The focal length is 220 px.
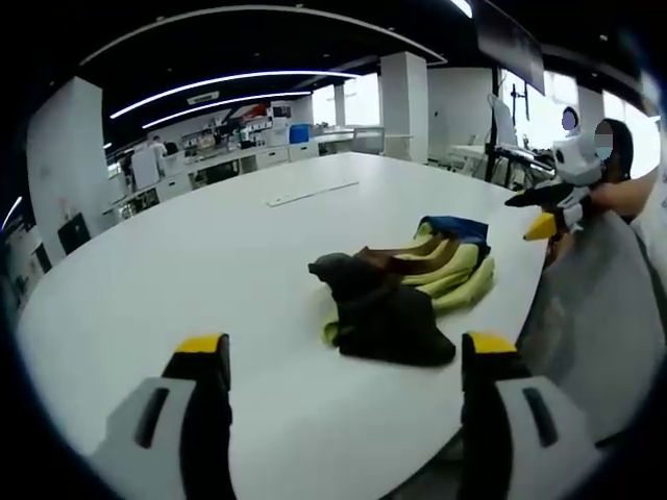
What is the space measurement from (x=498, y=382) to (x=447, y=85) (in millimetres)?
6087

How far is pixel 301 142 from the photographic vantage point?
254.7 cm

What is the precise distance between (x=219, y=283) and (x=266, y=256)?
89 mm

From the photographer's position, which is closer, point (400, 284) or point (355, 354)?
point (355, 354)

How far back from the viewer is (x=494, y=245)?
1.073 feet

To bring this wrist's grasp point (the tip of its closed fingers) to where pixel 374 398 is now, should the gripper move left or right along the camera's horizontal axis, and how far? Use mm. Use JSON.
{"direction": "right", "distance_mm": 28}

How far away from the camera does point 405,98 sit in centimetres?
367.4

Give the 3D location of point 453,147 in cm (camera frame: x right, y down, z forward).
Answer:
(126.9, -112.3, 211.4)

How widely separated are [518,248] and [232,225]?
1.975 ft

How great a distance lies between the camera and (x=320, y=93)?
629.7 centimetres

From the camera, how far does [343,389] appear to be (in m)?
0.158

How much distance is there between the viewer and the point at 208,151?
3364mm

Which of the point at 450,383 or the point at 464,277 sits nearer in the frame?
the point at 450,383

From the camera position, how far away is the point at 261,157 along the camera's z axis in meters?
2.204

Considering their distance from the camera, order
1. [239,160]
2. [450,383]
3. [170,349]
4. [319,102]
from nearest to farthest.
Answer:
[450,383] → [170,349] → [239,160] → [319,102]

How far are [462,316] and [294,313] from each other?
191 mm

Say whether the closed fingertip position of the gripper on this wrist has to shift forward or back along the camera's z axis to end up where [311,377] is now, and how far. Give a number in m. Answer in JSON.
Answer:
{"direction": "forward", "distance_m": 0.044}

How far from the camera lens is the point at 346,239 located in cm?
37.5

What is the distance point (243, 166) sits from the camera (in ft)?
8.742

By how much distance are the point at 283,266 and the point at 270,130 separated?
2.508 meters

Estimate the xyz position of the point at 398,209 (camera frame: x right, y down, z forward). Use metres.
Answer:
(0.122, -0.078, 0.472)

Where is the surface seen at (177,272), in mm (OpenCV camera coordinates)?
(-296, 49, 308)

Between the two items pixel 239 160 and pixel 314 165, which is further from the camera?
pixel 239 160

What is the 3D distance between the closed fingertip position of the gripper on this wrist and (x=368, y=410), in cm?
8.7

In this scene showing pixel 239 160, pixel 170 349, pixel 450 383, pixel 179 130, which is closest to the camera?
pixel 450 383

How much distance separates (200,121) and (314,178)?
6.946 meters

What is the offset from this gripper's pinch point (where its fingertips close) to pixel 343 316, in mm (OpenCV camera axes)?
(3, 19, 81)
